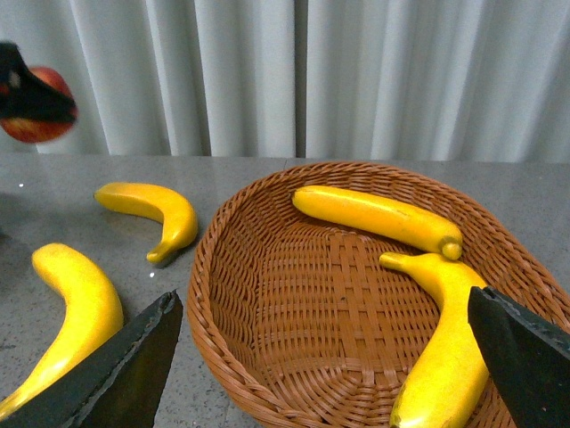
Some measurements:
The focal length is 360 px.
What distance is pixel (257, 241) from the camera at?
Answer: About 14.5 inches from the camera.
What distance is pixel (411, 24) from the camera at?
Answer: About 21.1 inches from the camera.
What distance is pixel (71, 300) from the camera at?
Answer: About 10.9 inches from the camera.
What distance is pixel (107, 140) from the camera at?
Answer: About 26.0 inches from the camera.
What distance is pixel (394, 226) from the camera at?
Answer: About 14.3 inches from the camera.
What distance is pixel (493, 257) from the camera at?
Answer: About 11.9 inches from the camera.
